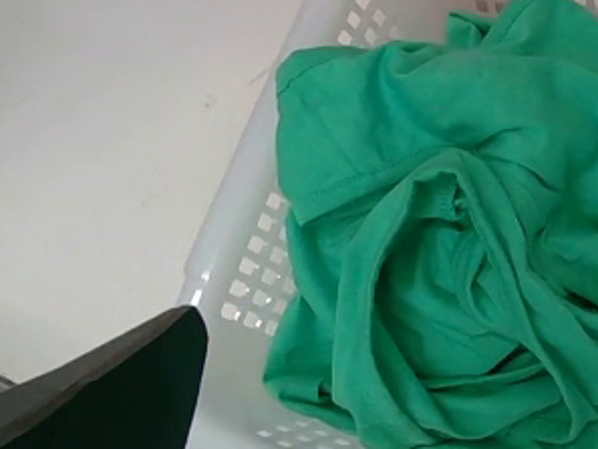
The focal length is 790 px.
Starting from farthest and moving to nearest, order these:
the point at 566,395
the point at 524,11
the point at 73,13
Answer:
the point at 73,13, the point at 524,11, the point at 566,395

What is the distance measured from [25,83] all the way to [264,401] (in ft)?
1.16

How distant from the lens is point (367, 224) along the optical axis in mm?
314

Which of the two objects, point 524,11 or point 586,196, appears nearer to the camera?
point 586,196

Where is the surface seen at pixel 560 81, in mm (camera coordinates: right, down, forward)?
(102, -56, 296)

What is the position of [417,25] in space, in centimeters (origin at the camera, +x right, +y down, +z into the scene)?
(6.0, -10.0, 39.0)

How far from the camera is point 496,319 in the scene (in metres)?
0.29

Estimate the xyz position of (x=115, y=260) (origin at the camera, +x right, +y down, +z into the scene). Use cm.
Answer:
(-10.9, 2.2, 50.4)

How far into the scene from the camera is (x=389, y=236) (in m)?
0.29

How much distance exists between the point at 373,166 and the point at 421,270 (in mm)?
49

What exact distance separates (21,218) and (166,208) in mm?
115

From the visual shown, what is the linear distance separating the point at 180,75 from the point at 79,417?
445 millimetres

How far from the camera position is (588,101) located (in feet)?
0.97

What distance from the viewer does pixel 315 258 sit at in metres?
0.34

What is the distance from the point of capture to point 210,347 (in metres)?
0.34

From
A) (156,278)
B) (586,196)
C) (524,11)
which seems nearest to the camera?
(586,196)

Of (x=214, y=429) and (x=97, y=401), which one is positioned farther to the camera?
(x=214, y=429)

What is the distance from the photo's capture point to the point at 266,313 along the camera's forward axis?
35.9cm

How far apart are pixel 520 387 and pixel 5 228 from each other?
378 mm

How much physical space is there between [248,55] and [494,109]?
251mm

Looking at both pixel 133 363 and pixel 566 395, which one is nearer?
pixel 133 363

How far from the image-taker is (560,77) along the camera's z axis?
297 millimetres

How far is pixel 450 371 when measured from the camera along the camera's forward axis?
32.2 centimetres
